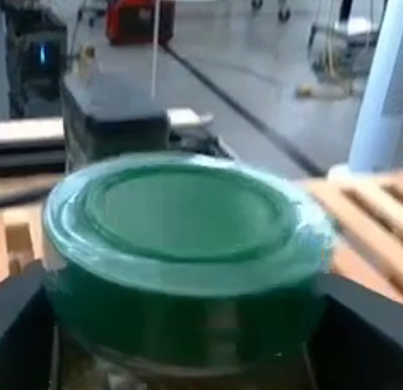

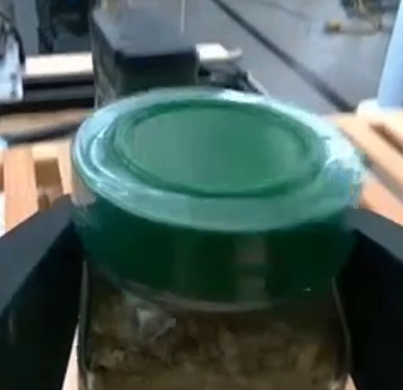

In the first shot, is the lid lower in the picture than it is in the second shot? yes
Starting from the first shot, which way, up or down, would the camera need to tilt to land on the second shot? down
